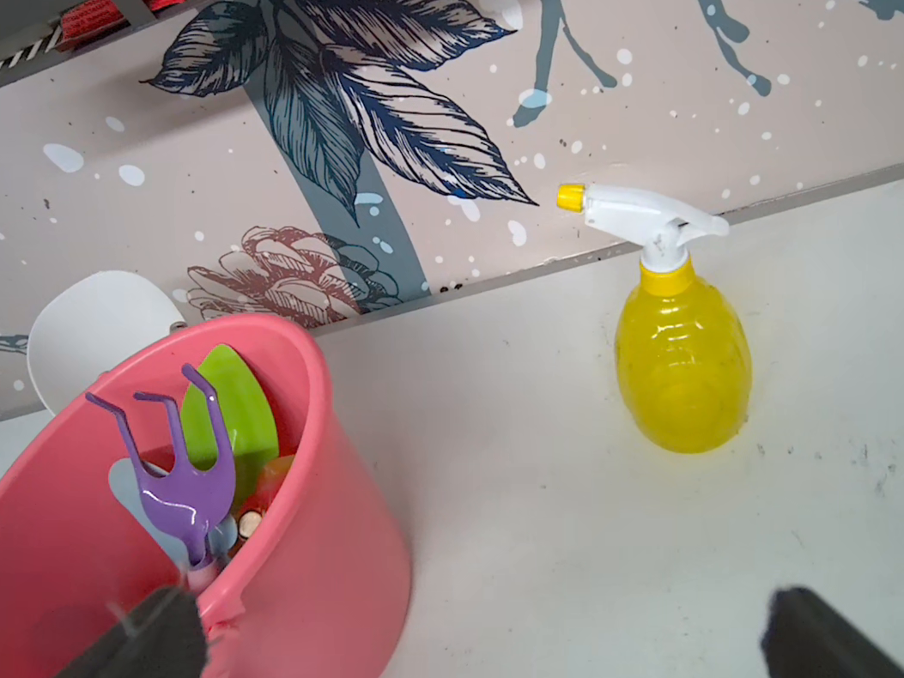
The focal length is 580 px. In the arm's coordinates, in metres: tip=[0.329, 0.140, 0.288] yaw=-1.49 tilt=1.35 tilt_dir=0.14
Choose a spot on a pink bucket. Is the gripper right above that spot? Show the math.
Pink bucket: pixel (335, 579)
Going straight down, the gripper lands: below the picture
Offset right in the picture ≈ -0.137 m
Offset up in the picture ≈ 0.102 m
Picture right, in the arm's axes = (cos(yaw), sin(yaw)) = (cos(-1.49), sin(-1.49)) = (0.081, -0.997)
Picture up, in the arm's axes = (-sin(yaw), cos(yaw)) = (0.997, 0.081)
Move = offset right × picture right + offset up × picture up = -0.137 × (0.081, -0.997) + 0.102 × (0.997, 0.081) = (0.091, 0.145) m
Goal = tip + move = (0.329, 0.140) + (0.091, 0.145) = (0.420, 0.285) m
Distance to move = √(0.091² + 0.145²) = 0.171 m
Lined up (within 0.02 m)? 0.171 ≥ 0.02, so no
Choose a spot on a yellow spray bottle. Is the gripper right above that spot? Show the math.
Yellow spray bottle: pixel (683, 375)
Going straight down, the gripper lands: below the picture
Offset right in the picture ≈ 0.068 m
Offset up in the picture ≈ 0.203 m
Picture right, in the arm's axes = (cos(yaw), sin(yaw)) = (cos(-1.49), sin(-1.49)) = (0.081, -0.997)
Picture up, in the arm's axes = (-sin(yaw), cos(yaw)) = (0.997, 0.081)
Move = offset right × picture right + offset up × picture up = 0.068 × (0.081, -0.997) + 0.203 × (0.997, 0.081) = (0.208, -0.051) m
Goal = tip + move = (0.329, 0.140) + (0.208, -0.051) = (0.537, 0.089) m
Distance to move = √(0.208² + (-0.051)²) = 0.214 m
Lined up (within 0.02 m)? 0.214 ≥ 0.02, so no
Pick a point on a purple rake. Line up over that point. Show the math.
Purple rake: pixel (178, 499)
Going straight down, the gripper lands: below the picture
Offset right in the picture ≈ -0.242 m
Offset up in the picture ≈ 0.153 m
Picture right, in the arm's axes = (cos(yaw), sin(yaw)) = (cos(-1.49), sin(-1.49)) = (0.081, -0.997)
Picture up, in the arm's axes = (-sin(yaw), cos(yaw)) = (0.997, 0.081)
Move = offset right × picture right + offset up × picture up = -0.242 × (0.081, -0.997) + 0.153 × (0.997, 0.081) = (0.133, 0.254) m
Goal = tip + move = (0.329, 0.140) + (0.133, 0.254) = (0.462, 0.394) m
Distance to move = √(0.133² + 0.254²) = 0.287 m
Lined up before moving (within 0.02 m)? 0.287 ≥ 0.02, so no
